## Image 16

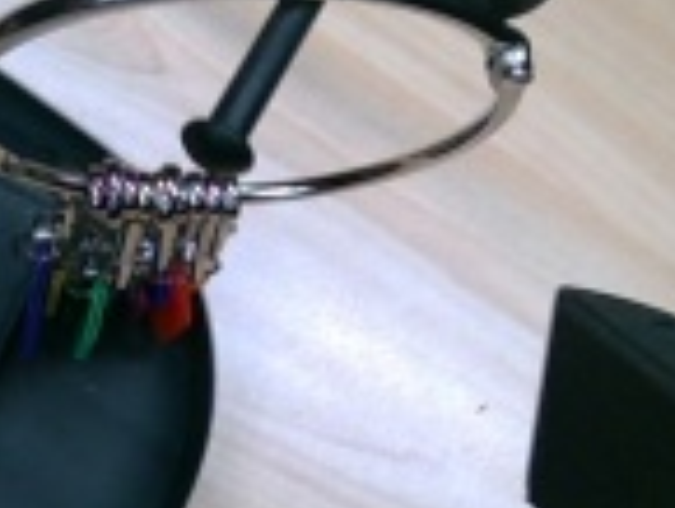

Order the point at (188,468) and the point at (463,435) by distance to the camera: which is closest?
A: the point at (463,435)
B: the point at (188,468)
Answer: B: the point at (188,468)
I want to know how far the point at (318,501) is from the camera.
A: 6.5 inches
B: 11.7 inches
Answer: B: 11.7 inches
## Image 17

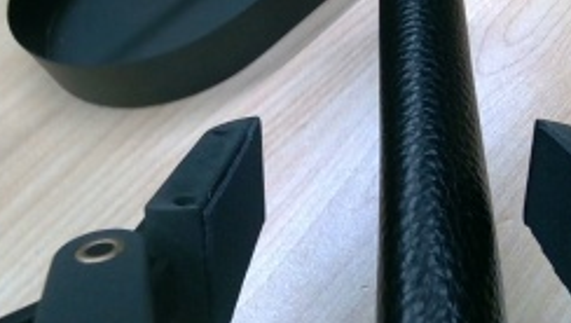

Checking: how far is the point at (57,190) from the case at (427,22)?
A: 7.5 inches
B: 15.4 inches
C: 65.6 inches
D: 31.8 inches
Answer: A: 7.5 inches
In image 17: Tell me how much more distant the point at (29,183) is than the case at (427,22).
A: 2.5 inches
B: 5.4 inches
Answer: B: 5.4 inches
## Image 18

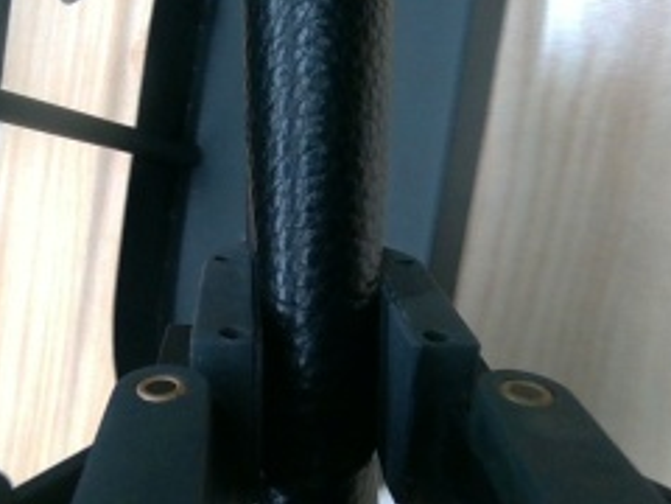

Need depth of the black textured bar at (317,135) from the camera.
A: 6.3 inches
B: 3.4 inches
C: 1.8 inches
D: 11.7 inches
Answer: B: 3.4 inches
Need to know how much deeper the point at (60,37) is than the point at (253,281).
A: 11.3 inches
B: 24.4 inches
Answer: A: 11.3 inches
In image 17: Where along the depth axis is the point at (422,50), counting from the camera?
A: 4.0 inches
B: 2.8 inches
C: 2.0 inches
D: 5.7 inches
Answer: A: 4.0 inches
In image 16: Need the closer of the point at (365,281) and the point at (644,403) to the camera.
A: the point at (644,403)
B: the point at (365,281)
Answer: A: the point at (644,403)
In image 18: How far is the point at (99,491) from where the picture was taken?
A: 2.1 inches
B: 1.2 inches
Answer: A: 2.1 inches
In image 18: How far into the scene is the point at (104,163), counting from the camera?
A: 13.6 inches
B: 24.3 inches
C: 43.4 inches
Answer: A: 13.6 inches
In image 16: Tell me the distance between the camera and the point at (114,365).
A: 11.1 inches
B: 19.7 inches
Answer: A: 11.1 inches
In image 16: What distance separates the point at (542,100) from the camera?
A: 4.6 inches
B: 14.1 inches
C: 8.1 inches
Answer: B: 14.1 inches
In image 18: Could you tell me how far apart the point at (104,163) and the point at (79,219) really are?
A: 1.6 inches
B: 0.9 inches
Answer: A: 1.6 inches
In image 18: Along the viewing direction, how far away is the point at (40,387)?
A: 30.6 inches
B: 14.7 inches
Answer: B: 14.7 inches
